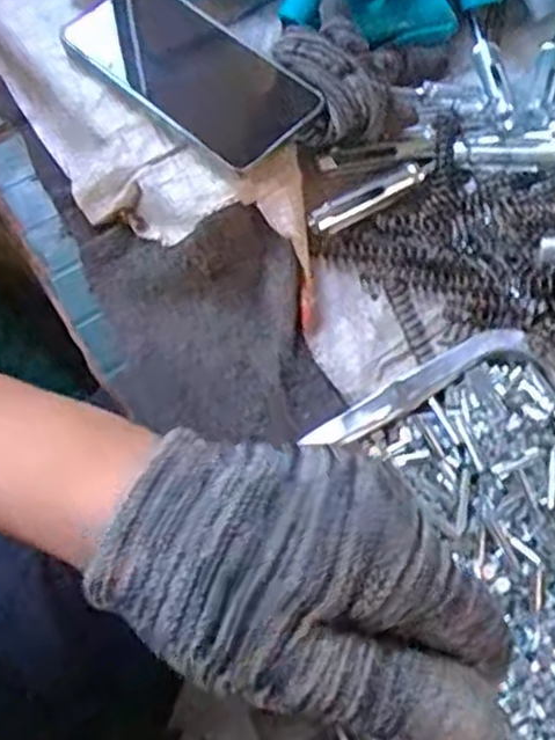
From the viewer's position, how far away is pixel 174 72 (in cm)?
50.9

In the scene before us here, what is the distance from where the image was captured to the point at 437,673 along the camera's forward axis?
0.747 ft

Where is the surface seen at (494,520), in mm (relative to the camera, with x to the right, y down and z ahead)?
(103, 69, 396)

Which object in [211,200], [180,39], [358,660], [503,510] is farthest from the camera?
[180,39]

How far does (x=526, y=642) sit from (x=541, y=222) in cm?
21.4

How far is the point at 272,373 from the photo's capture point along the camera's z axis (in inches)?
17.82

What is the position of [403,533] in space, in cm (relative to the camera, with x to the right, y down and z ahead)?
(3.5, 4.3, 23.1)

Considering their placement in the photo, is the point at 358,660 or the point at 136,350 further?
the point at 136,350

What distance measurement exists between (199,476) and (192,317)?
221mm

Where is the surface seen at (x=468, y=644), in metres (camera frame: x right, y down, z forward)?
(0.053, 0.073, 0.236)

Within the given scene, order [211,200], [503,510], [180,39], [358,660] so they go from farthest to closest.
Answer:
[180,39] → [211,200] → [503,510] → [358,660]

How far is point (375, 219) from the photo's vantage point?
471mm

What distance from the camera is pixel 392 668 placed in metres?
0.23

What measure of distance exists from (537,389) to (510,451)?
3.6 centimetres

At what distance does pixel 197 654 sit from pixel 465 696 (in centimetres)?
7.1

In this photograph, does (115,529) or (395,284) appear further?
(395,284)

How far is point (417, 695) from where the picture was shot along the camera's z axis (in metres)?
0.23

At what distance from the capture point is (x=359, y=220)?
0.47 meters

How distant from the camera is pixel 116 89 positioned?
0.47 metres

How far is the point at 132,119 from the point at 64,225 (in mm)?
76

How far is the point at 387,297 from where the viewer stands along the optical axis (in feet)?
1.53

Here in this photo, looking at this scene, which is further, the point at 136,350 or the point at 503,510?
the point at 136,350

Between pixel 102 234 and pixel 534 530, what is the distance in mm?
285
